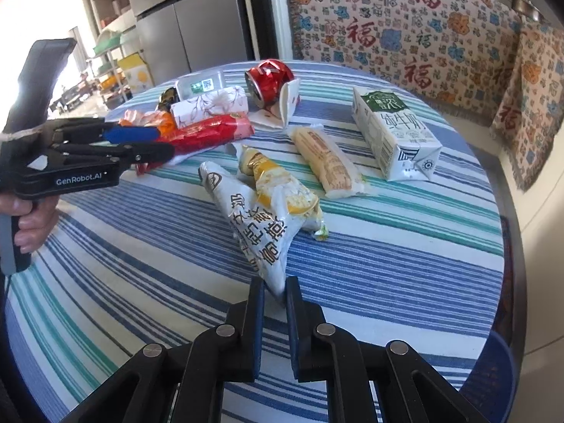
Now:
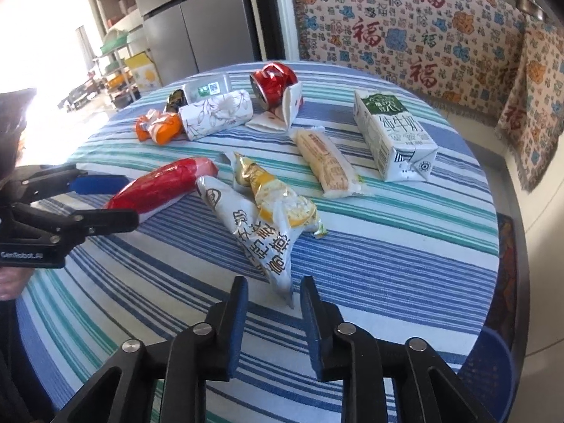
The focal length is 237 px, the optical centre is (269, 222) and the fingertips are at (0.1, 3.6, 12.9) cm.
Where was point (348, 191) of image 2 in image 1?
[351, 190]
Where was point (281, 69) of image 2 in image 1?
[277, 65]
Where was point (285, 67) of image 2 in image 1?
[281, 64]
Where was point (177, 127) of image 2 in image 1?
[169, 124]
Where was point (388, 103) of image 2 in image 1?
[389, 100]
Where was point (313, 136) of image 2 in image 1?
[312, 134]
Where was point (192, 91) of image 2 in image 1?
[185, 88]
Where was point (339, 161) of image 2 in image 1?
[341, 159]
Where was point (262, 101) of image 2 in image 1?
[257, 99]
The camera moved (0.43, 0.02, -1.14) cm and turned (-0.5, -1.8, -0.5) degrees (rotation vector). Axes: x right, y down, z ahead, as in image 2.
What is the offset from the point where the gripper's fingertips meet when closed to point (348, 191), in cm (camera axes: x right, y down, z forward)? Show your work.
Match in image 1: (351, 190)
Lens distortion: small
Without the rotation = (351, 190) rotated by (0.5, 1.8, 0.5) degrees = (360, 188)
Parallax in x = 360 - 348 = 12 px
Pixels from centre = 360 - 269 = 91 px
Depth = (focal length * move right - pixels from centre * move ahead) / parallax = (237 * 0.43 - 91 * (-1.14)) / 12 = (101.91 - (-103.74)) / 12 = 205.65 / 12 = 17.1 cm
Right of the camera ~ 5.9 cm
Down from the camera ~ -2.4 cm
Offset = (right, down, depth) - fingertips = (5.9, -2.4, 17.1) - (0.1, 3.6, 12.9) = (5.8, -6.0, 4.2) cm
If I closed now, would that point be between the fingertips? no
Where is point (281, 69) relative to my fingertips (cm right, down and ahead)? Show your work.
Match in image 1: (277, 65)
Lens distortion: too large to triangulate
Depth ~ 24.0 cm
Right of the camera ~ 1.3 cm
Down from the camera ~ -18.2 cm
Offset = (right, down, depth) - fingertips = (1.3, -18.2, 24.0) - (0.1, 3.6, 12.9) = (1.2, -21.8, 11.1) cm
If I closed now, would that point be between the fingertips? no
